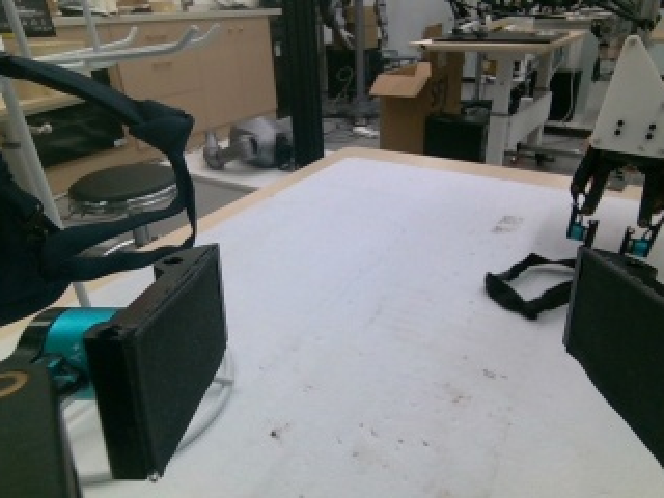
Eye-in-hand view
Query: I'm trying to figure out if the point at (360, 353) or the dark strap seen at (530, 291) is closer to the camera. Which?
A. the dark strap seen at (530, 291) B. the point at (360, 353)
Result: B
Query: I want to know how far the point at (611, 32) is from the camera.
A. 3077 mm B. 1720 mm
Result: B
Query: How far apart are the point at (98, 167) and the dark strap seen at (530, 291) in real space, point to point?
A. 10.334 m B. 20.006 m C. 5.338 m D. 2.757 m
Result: D
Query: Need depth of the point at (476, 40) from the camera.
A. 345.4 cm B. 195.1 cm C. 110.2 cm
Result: B
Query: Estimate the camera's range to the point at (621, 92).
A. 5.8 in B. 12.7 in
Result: B
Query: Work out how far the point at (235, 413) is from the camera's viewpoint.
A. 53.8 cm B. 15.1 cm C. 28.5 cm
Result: C
